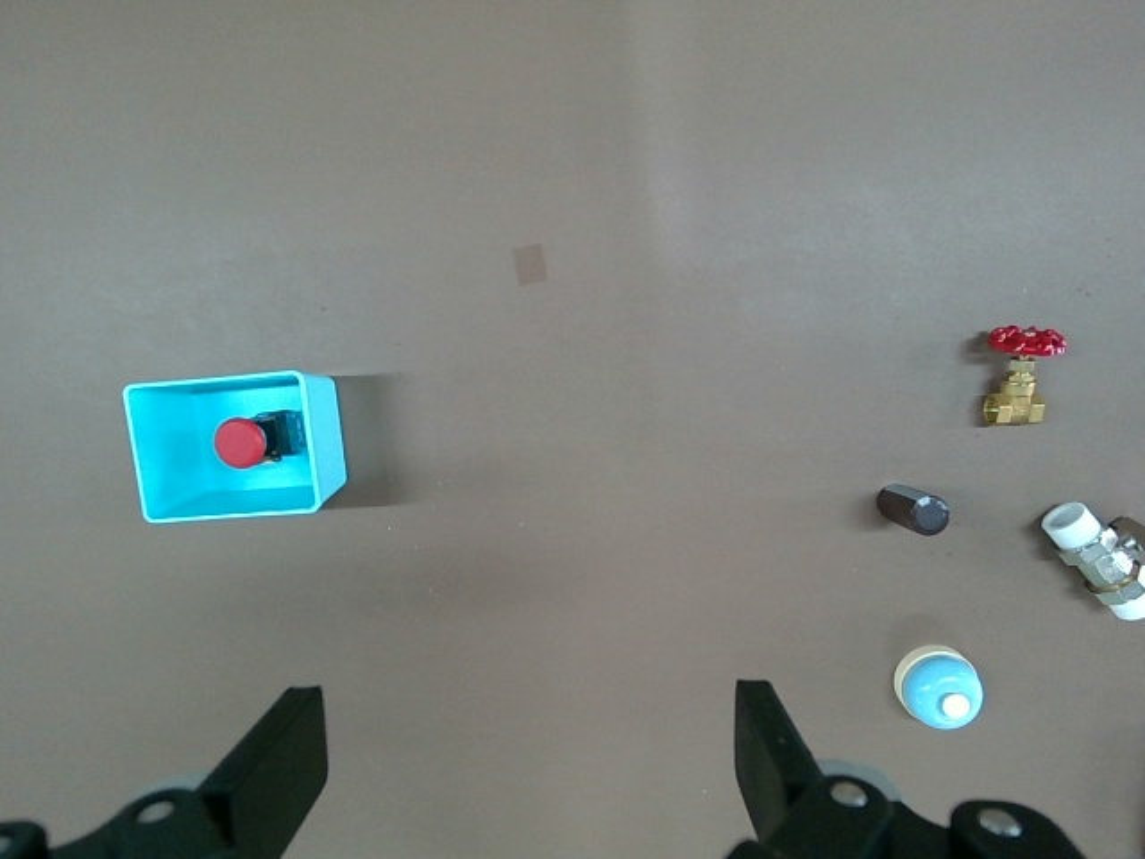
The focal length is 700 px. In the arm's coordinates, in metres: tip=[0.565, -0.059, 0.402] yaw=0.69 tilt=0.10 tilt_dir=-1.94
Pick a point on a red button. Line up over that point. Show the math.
Red button: pixel (240, 439)
Spot straight below the gripper: (611, 443)
Error right in the picture ≈ -0.270 m
Error up in the picture ≈ 0.017 m
Picture right, in the arm's axes = (cos(yaw), sin(yaw)) = (cos(0.69), sin(0.69)) = (0.771, 0.637)
Picture up, in the arm's axes = (-sin(yaw), cos(yaw)) = (-0.637, 0.771)
Move = error right · picture right + error up · picture up = -0.270 · (0.771, 0.637) + 0.017 · (-0.637, 0.771) = (-0.219, -0.159) m
New position = tip + move = (0.565, -0.059) + (-0.219, -0.159) = (0.346, -0.218) m
Length of the move = √((-0.219)² + (-0.159)²) = 0.271 m
Lined up to begin with (within 0.02 m)? 0.271 ≥ 0.02, so no
